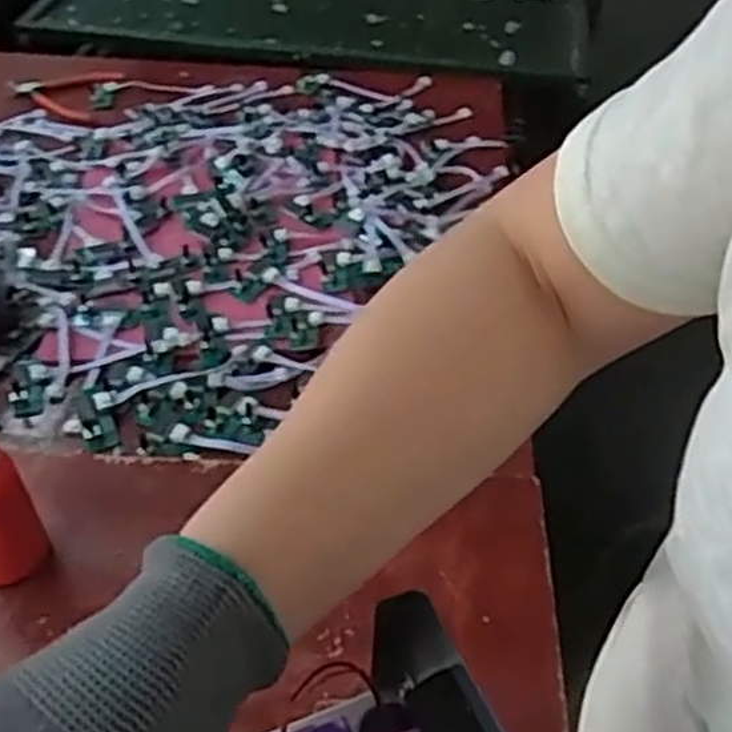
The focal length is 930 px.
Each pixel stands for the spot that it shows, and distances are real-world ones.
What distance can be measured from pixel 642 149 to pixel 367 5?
50.70 inches

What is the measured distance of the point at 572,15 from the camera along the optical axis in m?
1.479

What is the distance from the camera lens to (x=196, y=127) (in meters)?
1.104

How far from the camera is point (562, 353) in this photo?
1.156 ft

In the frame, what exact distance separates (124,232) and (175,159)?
0.149 metres

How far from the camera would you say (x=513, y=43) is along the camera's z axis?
1393mm

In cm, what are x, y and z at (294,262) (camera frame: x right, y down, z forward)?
(-6.9, -10.3, 91.9)

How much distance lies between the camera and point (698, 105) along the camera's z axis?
0.275 meters

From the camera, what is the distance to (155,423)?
2.502 feet

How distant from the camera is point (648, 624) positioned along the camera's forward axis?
0.429m

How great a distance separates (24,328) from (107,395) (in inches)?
5.44

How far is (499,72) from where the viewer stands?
129.2 cm

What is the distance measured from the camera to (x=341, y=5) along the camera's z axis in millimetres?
1472

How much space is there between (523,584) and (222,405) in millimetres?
323

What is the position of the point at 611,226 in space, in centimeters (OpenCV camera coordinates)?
(8.2, -4.7, 30.5)

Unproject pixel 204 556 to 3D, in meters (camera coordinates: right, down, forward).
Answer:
(-0.045, 0.054, 0.264)

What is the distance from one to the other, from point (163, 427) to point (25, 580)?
22.3 centimetres
